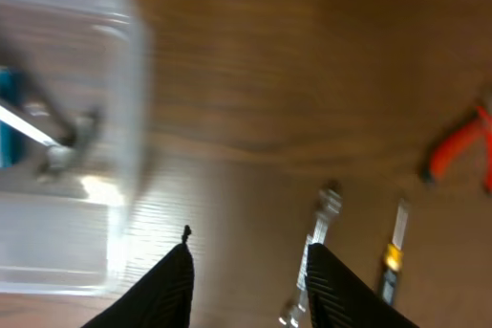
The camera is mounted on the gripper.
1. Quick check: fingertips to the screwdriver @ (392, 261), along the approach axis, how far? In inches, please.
6.6 inches
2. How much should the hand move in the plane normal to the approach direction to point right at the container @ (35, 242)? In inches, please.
7.9 inches left, 4.9 inches down
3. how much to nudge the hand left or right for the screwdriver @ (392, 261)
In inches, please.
5.7 inches right
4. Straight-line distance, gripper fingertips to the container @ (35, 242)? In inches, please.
11.1 inches
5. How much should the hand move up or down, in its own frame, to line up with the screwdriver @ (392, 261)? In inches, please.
6.2 inches down
